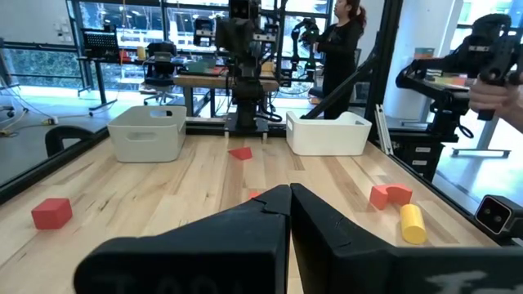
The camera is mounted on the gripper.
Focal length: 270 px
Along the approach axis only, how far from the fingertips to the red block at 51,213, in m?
Approx. 0.20m
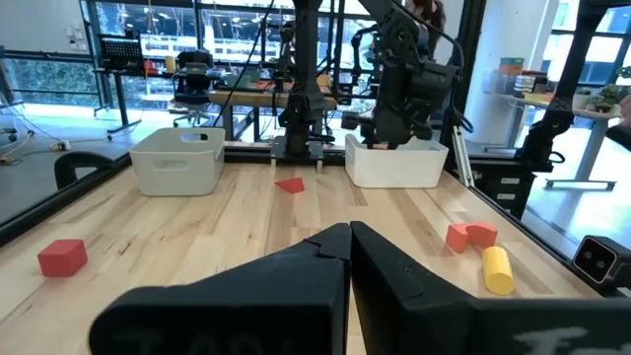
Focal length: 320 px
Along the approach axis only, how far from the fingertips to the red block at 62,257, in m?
Approx. 0.20m
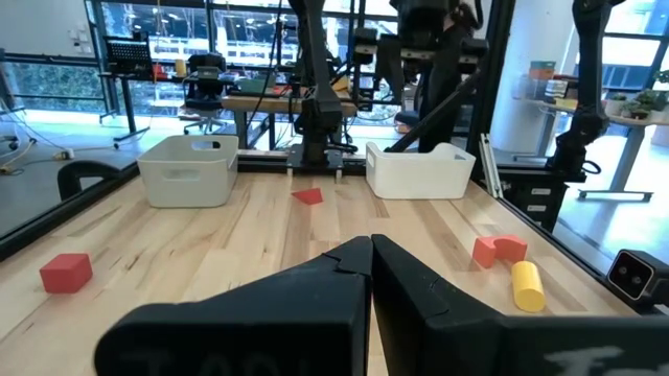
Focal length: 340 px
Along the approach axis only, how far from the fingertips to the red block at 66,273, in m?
Approx. 0.20m
